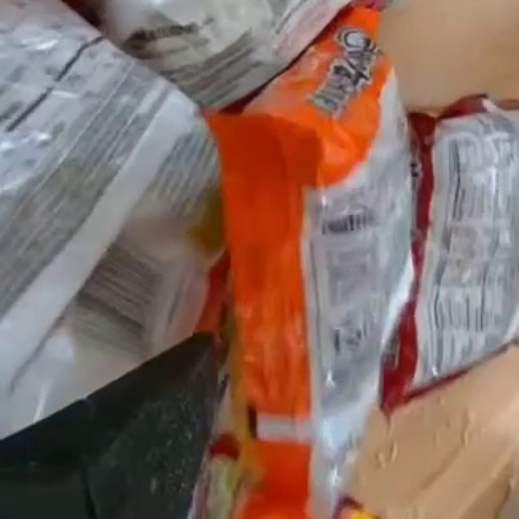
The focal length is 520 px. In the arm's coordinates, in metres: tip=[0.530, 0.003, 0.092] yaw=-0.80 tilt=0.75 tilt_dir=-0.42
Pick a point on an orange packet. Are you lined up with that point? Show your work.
Orange packet: pixel (287, 304)
Where the gripper would land if lowered vertically: (297, 340)
Gap right in the picture ~ -0.002 m
Gap up in the picture ~ 0.009 m
Picture right, in the arm's axes = (cos(yaw), sin(yaw)) = (cos(-0.80), sin(-0.80)) = (0.697, -0.717)
Picture up, in the arm's axes = (-sin(yaw), cos(yaw)) = (0.717, 0.697)
Move = gap right * picture right + gap up * picture up = -0.002 * (0.697, -0.717) + 0.009 * (0.717, 0.697) = (0.005, 0.008) m
New position = tip + move = (0.530, 0.003) + (0.005, 0.008) = (0.535, 0.011) m
Distance to move = sqrt(0.005**2 + 0.008**2) = 0.009 m
Lined up (within 0.02 m)? 0.009 < 0.02, so yes
